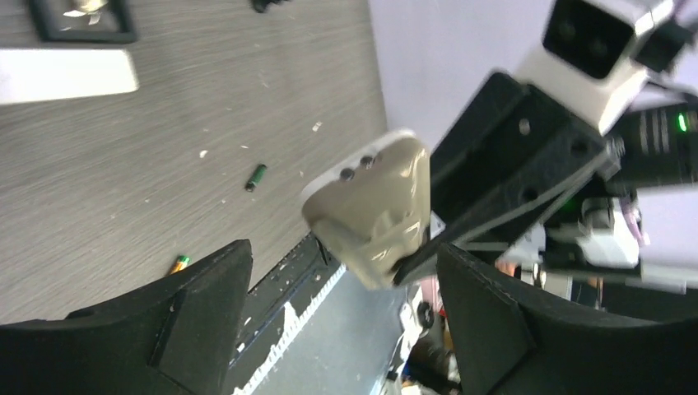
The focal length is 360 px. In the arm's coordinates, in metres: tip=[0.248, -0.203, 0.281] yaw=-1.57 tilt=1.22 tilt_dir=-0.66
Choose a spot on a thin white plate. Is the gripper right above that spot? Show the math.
Thin white plate: at (44, 74)
Where the gripper would land: (341, 242)
Offset right in the picture: about -0.014 m
Offset up in the picture: about 0.106 m
Picture right, in the arm's axes = (cos(yaw), sin(yaw)) = (cos(-1.57), sin(-1.57)) = (0.001, -1.000)
Picture up, in the arm's axes = (-sin(yaw), cos(yaw)) = (1.000, 0.001)
Move = offset right * picture right + offset up * picture up = -0.014 * (0.001, -1.000) + 0.106 * (1.000, 0.001) = (0.106, 0.014) m
Goal = tip + move = (0.248, -0.203) + (0.106, 0.014) = (0.354, -0.189) m
Distance to move = sqrt(0.106^2 + 0.014^2) = 0.107 m
Lined up (within 0.02 m)? 0.107 >= 0.02, so no
